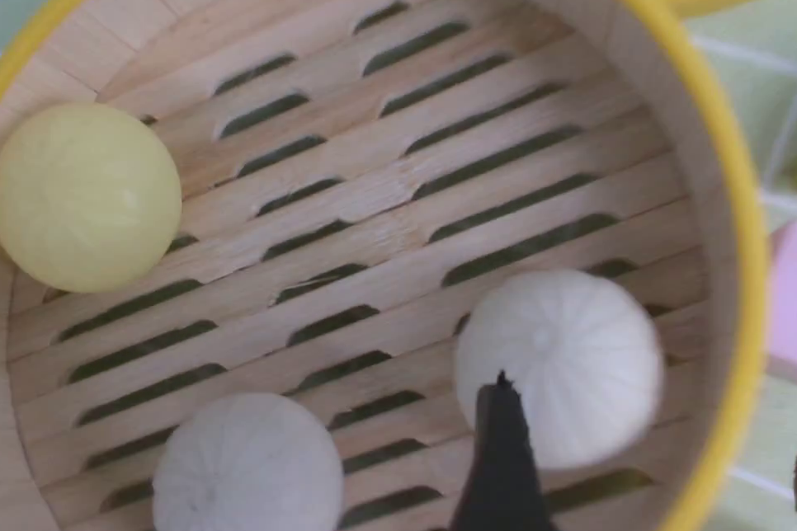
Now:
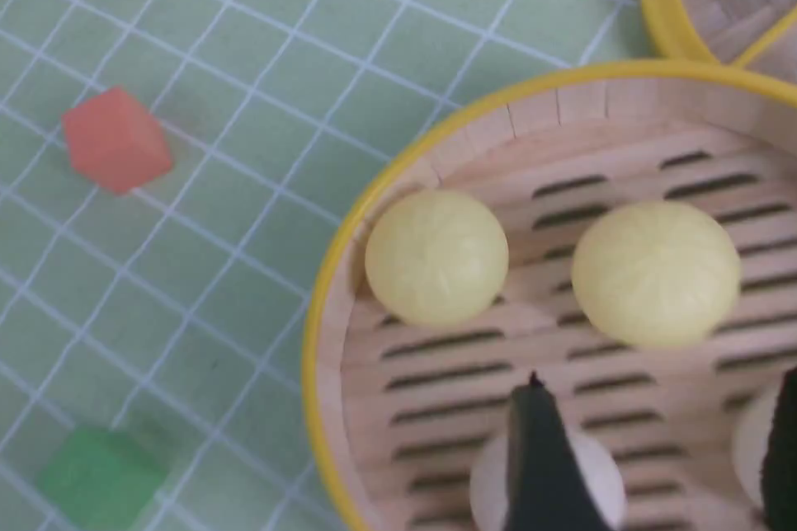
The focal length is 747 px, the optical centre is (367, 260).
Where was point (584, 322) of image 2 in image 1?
[294, 251]
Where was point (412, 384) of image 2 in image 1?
[98, 369]
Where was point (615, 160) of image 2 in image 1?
[302, 30]
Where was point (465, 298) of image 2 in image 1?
[123, 247]
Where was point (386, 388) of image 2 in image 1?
[66, 380]
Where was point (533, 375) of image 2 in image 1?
[234, 330]
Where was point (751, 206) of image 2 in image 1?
[464, 66]
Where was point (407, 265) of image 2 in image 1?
[25, 217]
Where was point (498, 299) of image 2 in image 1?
[186, 239]
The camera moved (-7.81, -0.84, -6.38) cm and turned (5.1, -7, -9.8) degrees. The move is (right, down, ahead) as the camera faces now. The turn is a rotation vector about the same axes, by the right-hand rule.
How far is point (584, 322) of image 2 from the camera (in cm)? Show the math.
Same point in image 1: (294, 251)
Lens distortion: small
With the camera's turn undone = (294, 251) rotated by (-5.1, 7, 9.8) degrees = (382, 313)
Parallax in x = 382 - 584 = -202 px
Pixels from centre = 382 - 367 = 15 px
Depth = (focal length * move right - pixels from centre * move ahead) / parallax = (747 * (-7.81) - 15 * (-6.38)) / (-202) = (-5834.07 - (-95.7)) / (-202) = -5738.37 / (-202) = 28.4 cm
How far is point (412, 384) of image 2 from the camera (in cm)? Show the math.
Same point in image 1: (98, 369)
Lens distortion: small
With the camera's turn undone = (98, 369) rotated by (-5.1, 7, 9.8) degrees = (174, 393)
Parallax in x = 174 - 412 = -238 px
Pixels from centre = 174 - 367 = -193 px
Depth = (focal length * move right - pixels from centre * move ahead) / parallax = (747 * (-7.81) - (-193) * (-6.38)) / (-238) = (-5834.07 - 1231.34) / (-238) = -7065.41 / (-238) = 29.7 cm
